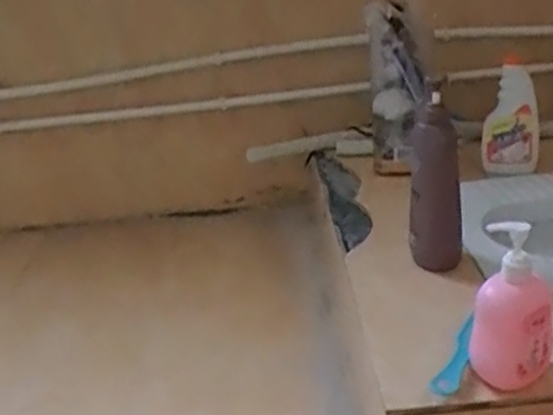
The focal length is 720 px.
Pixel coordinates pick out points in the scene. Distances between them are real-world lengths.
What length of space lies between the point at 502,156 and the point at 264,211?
0.594 meters

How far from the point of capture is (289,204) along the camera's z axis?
1635 mm

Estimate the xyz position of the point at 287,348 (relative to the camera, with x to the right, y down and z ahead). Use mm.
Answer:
(19, 231, 1186)

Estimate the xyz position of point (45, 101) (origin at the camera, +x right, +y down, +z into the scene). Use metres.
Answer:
(-0.438, -0.201, 1.374)

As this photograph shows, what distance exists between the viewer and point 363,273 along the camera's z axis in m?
1.049

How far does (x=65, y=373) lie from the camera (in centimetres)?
119.6

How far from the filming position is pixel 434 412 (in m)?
0.762

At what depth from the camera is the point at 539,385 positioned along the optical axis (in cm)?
77.1

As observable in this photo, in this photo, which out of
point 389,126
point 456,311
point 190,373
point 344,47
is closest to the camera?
point 456,311

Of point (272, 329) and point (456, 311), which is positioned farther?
point (272, 329)

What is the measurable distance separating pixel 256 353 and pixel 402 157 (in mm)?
441

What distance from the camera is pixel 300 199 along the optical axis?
1.627 m

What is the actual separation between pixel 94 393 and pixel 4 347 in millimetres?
194

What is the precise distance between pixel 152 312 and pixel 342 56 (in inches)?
26.40

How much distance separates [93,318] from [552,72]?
1.065 meters

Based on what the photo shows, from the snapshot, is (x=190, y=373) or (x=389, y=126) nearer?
(x=190, y=373)

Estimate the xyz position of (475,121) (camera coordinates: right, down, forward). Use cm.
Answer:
(37.4, -16.2, 134.8)

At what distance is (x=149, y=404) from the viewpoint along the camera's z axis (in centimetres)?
114.9

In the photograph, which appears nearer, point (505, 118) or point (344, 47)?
point (505, 118)

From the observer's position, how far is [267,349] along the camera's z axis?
1204mm

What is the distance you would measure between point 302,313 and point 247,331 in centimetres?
10.1

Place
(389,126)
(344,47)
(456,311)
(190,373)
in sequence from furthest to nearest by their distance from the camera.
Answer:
(344,47)
(389,126)
(190,373)
(456,311)

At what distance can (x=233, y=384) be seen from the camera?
1132 mm
